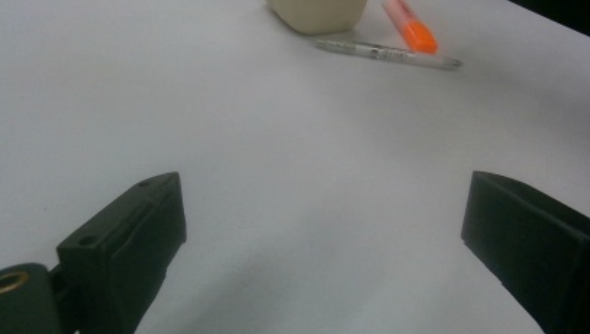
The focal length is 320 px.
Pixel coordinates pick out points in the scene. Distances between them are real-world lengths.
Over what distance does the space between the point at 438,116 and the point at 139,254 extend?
24.1 cm

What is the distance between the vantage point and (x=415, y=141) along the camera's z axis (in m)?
0.225

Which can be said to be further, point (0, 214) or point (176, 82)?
point (176, 82)

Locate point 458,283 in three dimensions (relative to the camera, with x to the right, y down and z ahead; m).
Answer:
(0.083, 0.059, 0.159)

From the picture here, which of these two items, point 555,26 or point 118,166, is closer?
point 118,166

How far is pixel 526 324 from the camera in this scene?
15.2 cm

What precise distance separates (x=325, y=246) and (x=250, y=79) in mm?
139

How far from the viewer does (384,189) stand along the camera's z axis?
19.0 centimetres

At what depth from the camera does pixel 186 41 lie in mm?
251

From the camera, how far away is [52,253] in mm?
131

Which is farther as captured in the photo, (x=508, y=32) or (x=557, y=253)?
(x=508, y=32)

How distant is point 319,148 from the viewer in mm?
202

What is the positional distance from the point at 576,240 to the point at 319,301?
0.101 meters

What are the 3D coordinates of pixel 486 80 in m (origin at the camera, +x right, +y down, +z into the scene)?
(0.187, -0.084, 0.306)

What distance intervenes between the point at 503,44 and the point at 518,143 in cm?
19.7

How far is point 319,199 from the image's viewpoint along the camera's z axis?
0.577 feet

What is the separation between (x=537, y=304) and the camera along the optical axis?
0.230 feet

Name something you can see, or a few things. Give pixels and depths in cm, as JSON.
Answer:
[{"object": "pen", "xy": [387, 53], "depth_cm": 28.7}]
